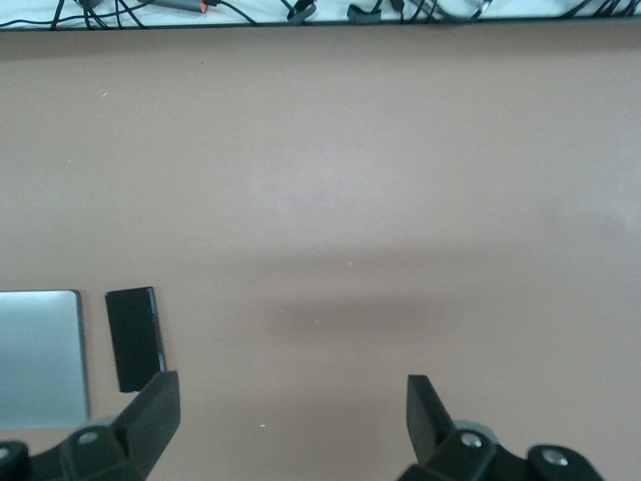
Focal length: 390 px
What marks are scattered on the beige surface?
Small pale specks

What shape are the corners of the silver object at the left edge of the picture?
The visible corner is rounded.

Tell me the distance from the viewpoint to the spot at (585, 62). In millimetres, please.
It's roughly 547 mm from the lens.

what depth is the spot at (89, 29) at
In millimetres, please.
Close to 554 mm.

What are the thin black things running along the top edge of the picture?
Cables

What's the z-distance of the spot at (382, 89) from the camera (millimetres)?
Depth: 554 mm.

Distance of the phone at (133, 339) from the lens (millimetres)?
Roughly 579 mm.

